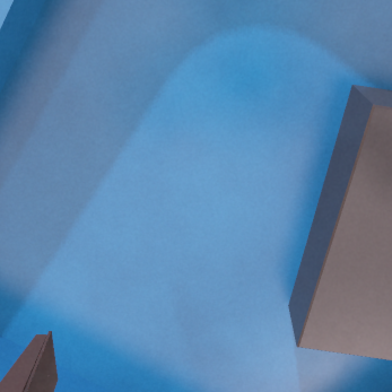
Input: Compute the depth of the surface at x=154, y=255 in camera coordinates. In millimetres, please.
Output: Approximately 190 millimeters.
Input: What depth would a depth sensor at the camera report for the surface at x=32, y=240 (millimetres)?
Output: Approximately 189 millimeters.
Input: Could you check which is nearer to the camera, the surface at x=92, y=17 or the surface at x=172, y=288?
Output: The surface at x=92, y=17.
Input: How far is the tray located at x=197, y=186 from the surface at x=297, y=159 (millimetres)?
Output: Approximately 35 millimeters.
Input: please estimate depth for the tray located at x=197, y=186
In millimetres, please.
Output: Approximately 178 millimeters.
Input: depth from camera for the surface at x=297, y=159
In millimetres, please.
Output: Approximately 173 millimeters.
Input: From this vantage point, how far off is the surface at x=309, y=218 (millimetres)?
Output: Approximately 181 millimeters.
